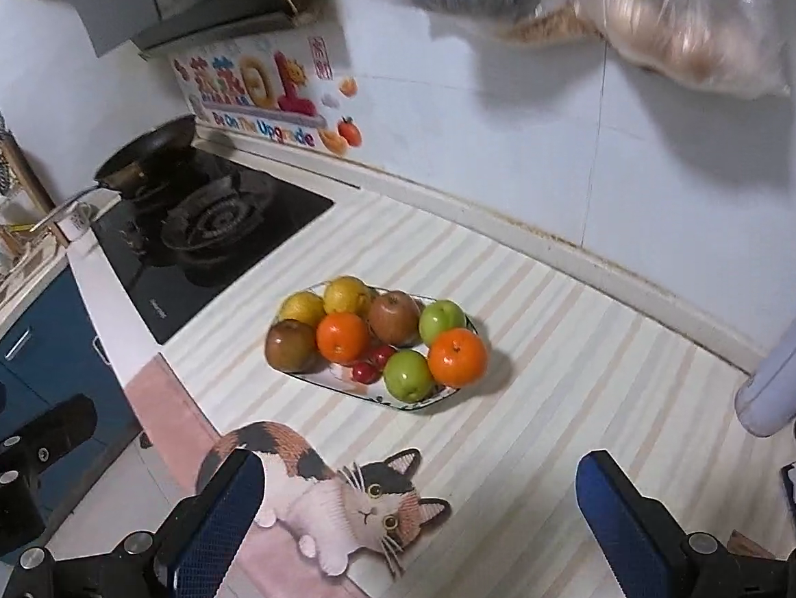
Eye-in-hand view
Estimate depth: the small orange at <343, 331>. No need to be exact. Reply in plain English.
The z-distance from the camera to the small orange at <343, 331> is 487 mm.
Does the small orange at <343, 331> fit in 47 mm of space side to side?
no
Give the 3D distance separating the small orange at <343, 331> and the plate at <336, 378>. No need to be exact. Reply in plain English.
Measured point to point, the small orange at <343, 331> and the plate at <336, 378> are 63 mm apart.
